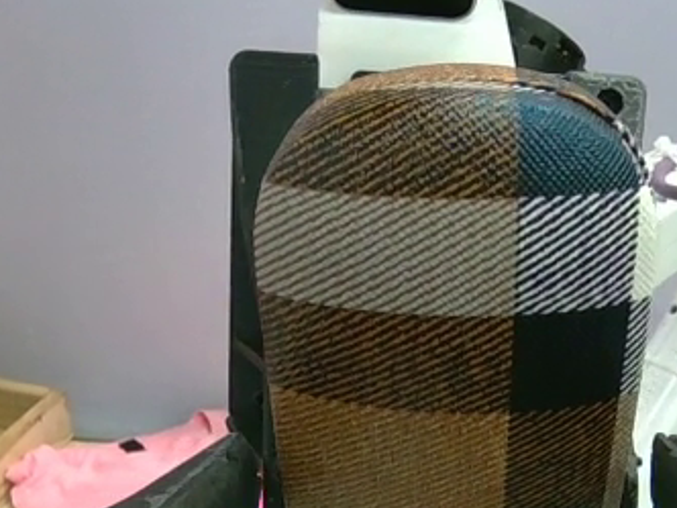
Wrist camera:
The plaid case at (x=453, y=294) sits 4.7 cm from the gripper's fingertips.
